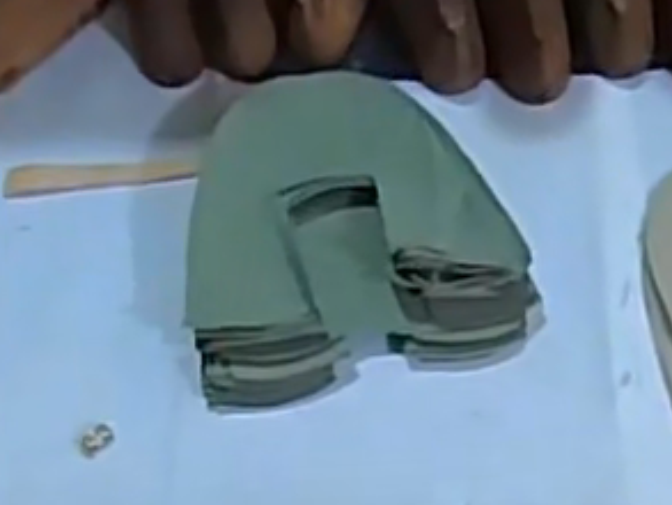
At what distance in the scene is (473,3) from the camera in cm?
79.6

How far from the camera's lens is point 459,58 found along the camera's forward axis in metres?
0.767

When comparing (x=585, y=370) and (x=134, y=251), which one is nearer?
(x=585, y=370)

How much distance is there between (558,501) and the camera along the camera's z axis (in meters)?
0.633

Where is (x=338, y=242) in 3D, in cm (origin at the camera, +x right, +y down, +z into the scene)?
(0.1, -0.5, 71.8)

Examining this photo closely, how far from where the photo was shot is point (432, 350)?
0.683 meters

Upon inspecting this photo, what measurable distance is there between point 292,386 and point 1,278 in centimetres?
18.6

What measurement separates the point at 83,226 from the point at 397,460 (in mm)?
237

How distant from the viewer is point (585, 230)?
2.389 ft

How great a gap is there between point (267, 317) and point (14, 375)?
144 millimetres

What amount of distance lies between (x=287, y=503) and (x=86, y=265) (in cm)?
19.2

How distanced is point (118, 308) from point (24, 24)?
20.9 cm

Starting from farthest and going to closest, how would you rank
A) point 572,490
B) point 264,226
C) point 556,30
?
point 556,30
point 264,226
point 572,490

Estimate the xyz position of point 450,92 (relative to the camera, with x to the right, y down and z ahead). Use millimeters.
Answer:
(67, -93, 784)

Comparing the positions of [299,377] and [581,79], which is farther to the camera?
[581,79]

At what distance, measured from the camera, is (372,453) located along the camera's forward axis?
0.661 m

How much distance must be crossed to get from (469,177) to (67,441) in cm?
24.9

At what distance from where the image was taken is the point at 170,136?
2.621 feet

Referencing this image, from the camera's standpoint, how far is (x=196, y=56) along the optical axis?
2.702 ft

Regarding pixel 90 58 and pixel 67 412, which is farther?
pixel 90 58

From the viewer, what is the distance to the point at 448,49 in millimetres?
766

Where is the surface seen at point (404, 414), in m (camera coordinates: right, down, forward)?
(0.034, 0.081, 0.671)

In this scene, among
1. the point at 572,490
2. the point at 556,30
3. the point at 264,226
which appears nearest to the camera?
the point at 572,490
